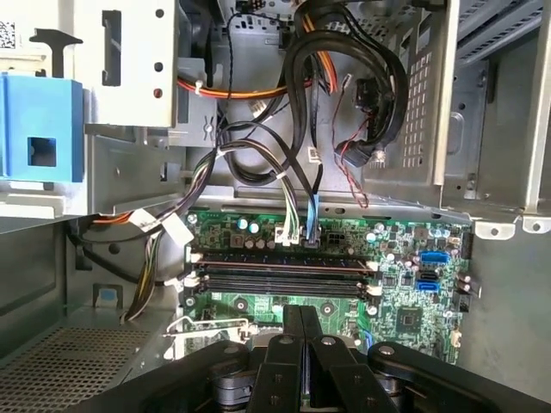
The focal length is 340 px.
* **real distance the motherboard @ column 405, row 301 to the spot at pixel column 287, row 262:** 0.111 m
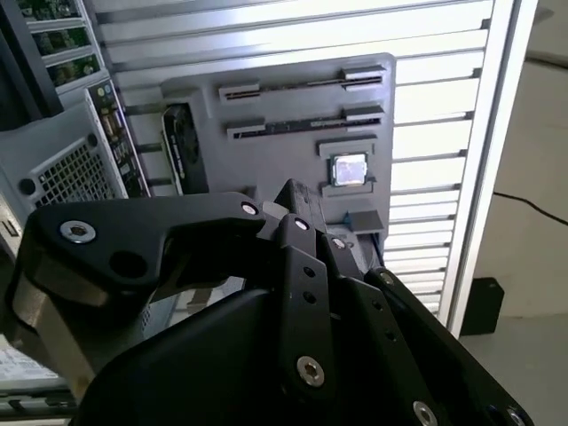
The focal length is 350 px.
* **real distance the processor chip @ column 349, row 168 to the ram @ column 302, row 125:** 0.064 m
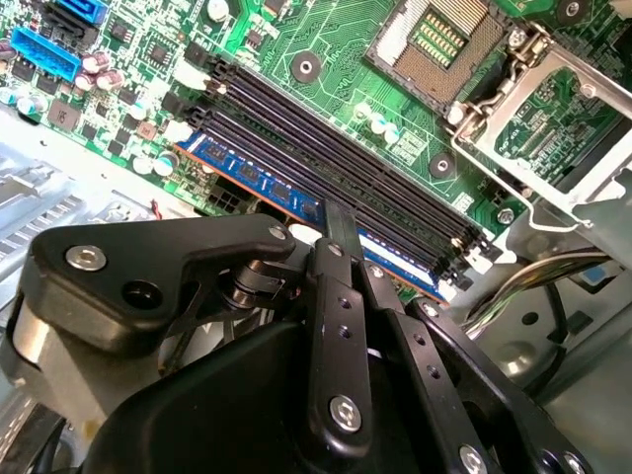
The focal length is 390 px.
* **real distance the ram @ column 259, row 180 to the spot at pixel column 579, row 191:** 0.135 m
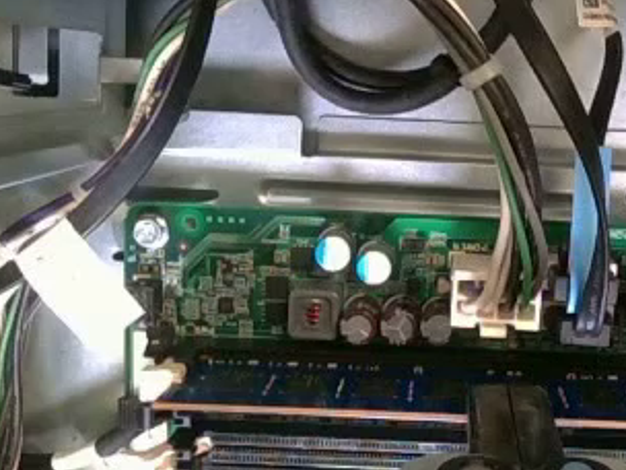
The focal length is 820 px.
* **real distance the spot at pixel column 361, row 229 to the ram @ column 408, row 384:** 0.037 m
